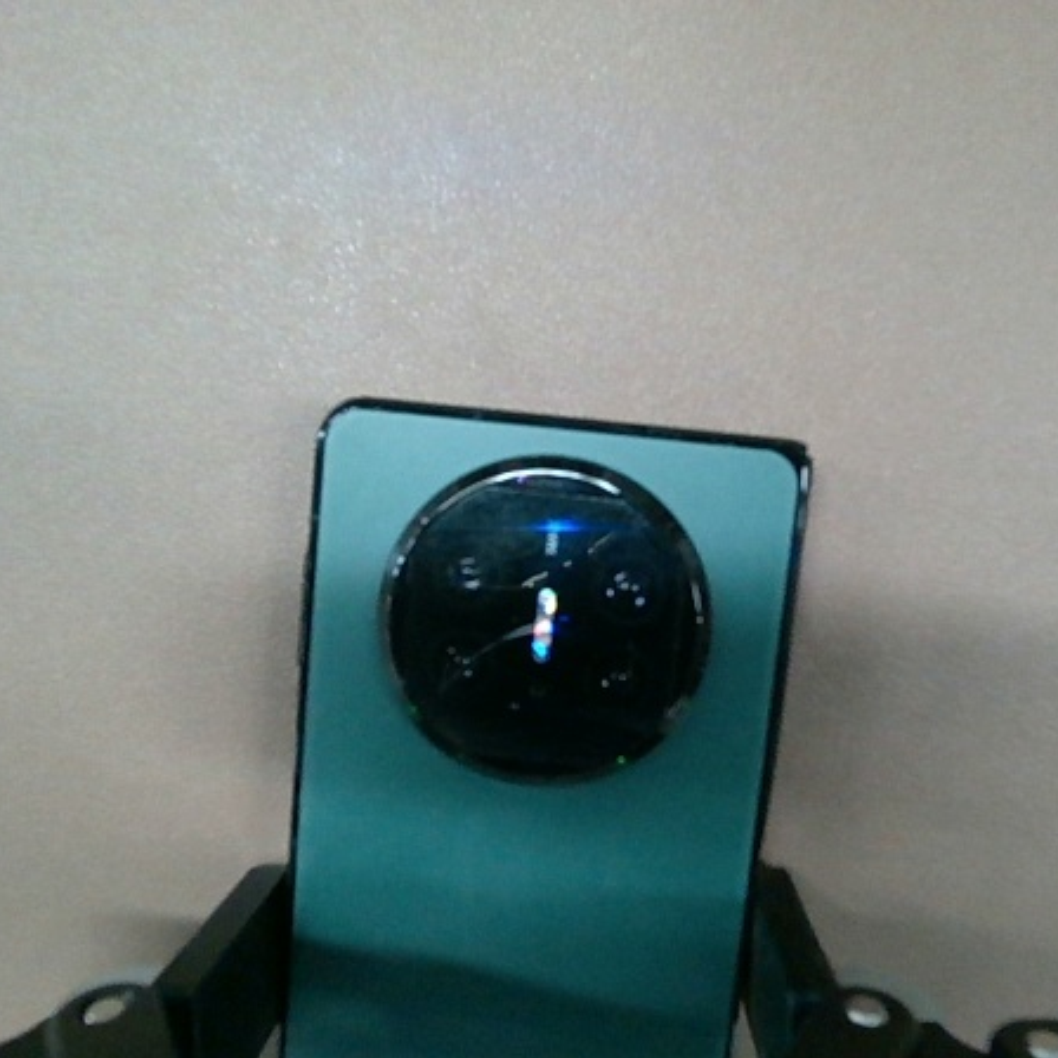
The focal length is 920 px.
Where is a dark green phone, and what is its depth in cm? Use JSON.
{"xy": [544, 631], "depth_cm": 12.6}
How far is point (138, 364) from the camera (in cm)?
14.1
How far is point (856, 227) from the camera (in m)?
0.140
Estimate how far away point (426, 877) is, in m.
0.135
